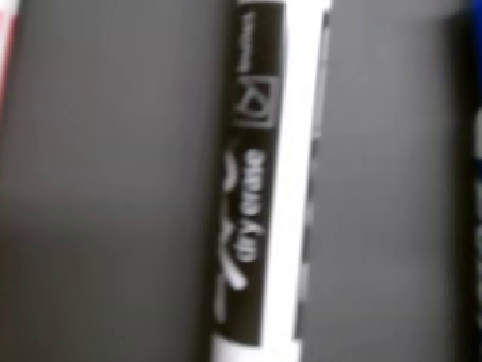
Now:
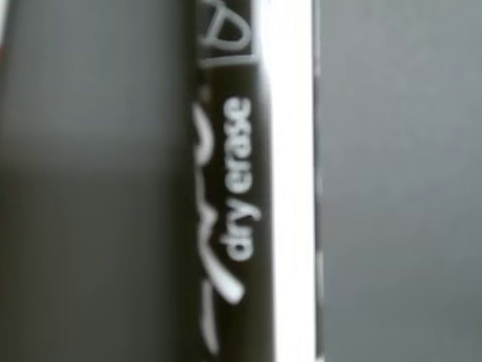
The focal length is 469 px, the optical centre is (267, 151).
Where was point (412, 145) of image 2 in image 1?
[339, 99]
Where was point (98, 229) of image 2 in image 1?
[90, 164]
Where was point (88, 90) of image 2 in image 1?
[84, 54]
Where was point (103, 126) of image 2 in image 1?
[95, 83]
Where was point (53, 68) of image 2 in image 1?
[56, 37]
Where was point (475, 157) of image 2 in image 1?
[389, 109]
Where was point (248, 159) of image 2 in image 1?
moved
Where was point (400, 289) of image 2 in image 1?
[332, 214]
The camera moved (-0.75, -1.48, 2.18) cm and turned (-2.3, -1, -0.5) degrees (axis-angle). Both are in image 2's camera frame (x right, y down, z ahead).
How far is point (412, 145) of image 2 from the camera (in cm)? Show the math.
Match in image 1: (339, 99)
Lens distortion: small
Without the rotation = (339, 99) rotated by (2.3, 1, 0.5) degrees = (348, 80)
Parallax in y = 80 - 145 = -65 px
Pixels from centre = 80 - 151 = -71 px
Depth = (focal length * move down - pixels from centre * move ahead) / parallax = (469 * (-1.48) - (-71) * 2.18) / (-65) = (-694.12 - (-154.78)) / (-65) = -539.34 / (-65) = 8.3 cm
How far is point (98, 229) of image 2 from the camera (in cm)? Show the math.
Match in image 1: (90, 164)
Lens distortion: small
Without the rotation = (90, 164) rotated by (2.3, 1, 0.5) degrees = (99, 144)
Parallax in y = 144 - 229 = -85 px
Pixels from centre = 144 - 151 = -7 px
Depth = (focal length * move down - pixels from centre * move ahead) / parallax = (469 * (-1.48) - (-7) * 2.18) / (-85) = (-694.12 - (-15.26)) / (-85) = -678.86 / (-85) = 8.0 cm
